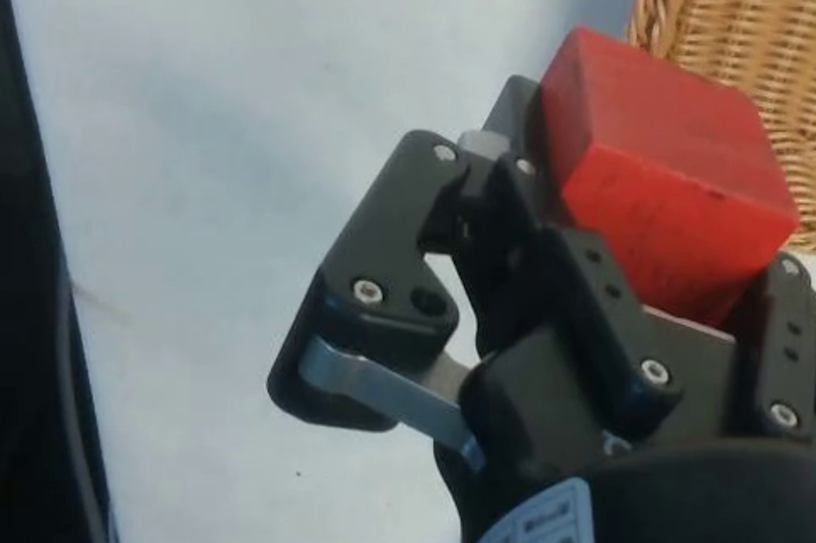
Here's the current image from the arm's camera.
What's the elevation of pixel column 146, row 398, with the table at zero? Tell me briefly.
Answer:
Its height is 0.0 centimeters.
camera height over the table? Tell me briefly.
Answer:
The camera is at 42.7 centimeters.
